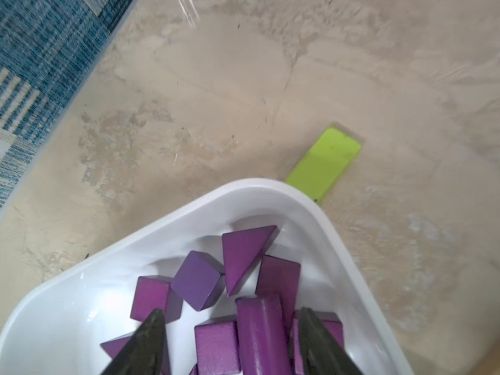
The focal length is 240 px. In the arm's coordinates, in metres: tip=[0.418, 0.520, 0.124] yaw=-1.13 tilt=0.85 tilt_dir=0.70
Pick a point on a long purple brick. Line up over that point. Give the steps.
Long purple brick: pixel (264, 344)
Spot straight below the gripper: (262, 310)
Error right in the picture ≈ 0.000 m
Error up in the picture ≈ -0.018 m
Picture right, in the arm's axes = (cos(yaw), sin(yaw)) = (cos(-1.13), sin(-1.13)) = (0.427, -0.904)
Picture up, in the arm's axes = (-sin(yaw), cos(yaw)) = (0.904, 0.427)
Move = error right × picture right + error up × picture up = 0.000 × (0.427, -0.904) + (-0.018) × (0.904, 0.427) = (-0.016, -0.008) m
Target = tip + move = (0.418, 0.520) + (-0.016, -0.008) = (0.402, 0.512) m
Distance to move = √((-0.016)² + (-0.008)²) = 0.018 m
Lined up to begin with (within 0.02 m)? 0.018 < 0.02, so yes
